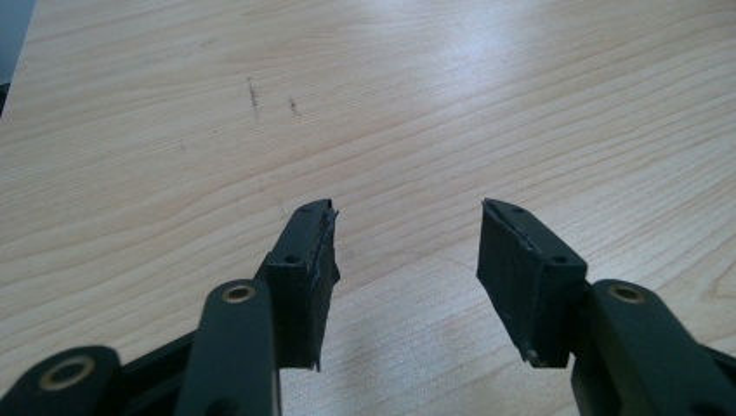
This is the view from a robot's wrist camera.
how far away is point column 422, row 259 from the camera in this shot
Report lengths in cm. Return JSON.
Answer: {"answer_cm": 15.1}
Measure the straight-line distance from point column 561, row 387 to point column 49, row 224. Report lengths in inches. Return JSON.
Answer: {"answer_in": 9.0}
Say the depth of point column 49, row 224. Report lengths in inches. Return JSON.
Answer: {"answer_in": 7.0}
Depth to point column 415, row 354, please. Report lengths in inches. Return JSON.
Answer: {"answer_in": 5.1}
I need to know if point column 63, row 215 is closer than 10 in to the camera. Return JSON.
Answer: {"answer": true}
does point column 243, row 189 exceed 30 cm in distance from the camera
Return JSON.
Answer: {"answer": false}
